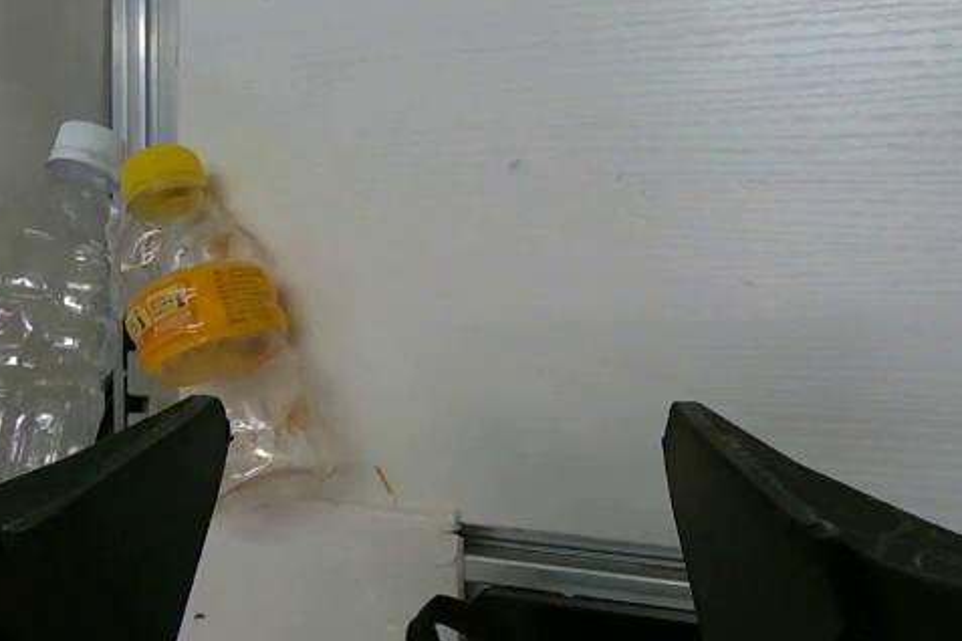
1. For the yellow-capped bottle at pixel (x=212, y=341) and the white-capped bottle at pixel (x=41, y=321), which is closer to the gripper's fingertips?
the yellow-capped bottle
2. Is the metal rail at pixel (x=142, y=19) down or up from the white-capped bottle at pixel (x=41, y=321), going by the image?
up
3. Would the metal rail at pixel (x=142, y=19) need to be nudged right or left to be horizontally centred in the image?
right
